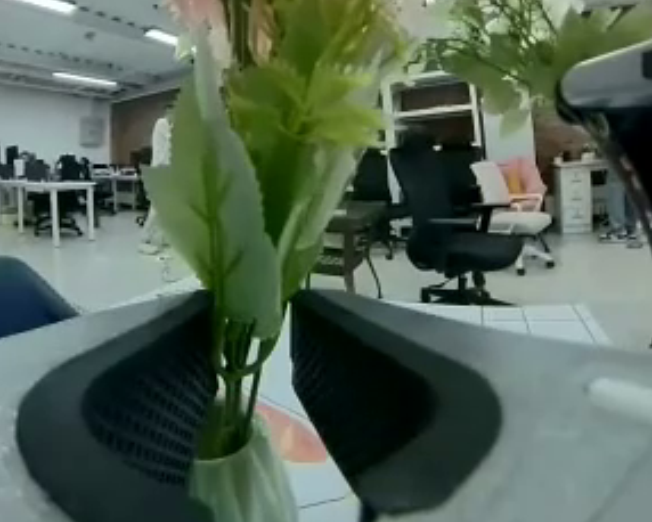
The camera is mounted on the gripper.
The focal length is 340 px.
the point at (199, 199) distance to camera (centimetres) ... 9
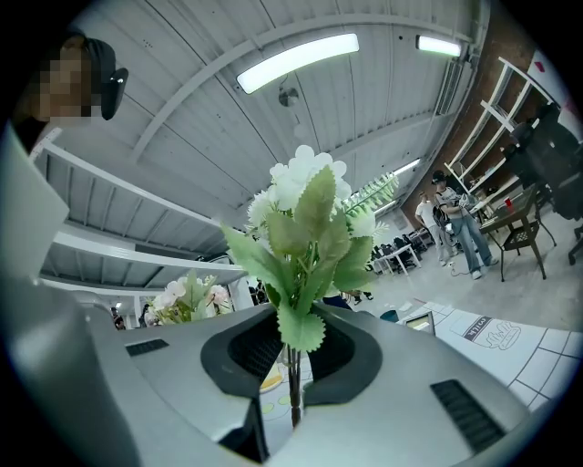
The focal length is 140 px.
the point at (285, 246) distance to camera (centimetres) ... 9
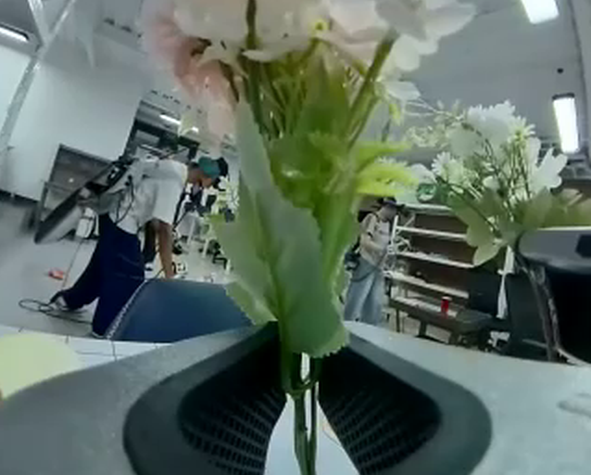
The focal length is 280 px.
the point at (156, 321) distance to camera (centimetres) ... 56
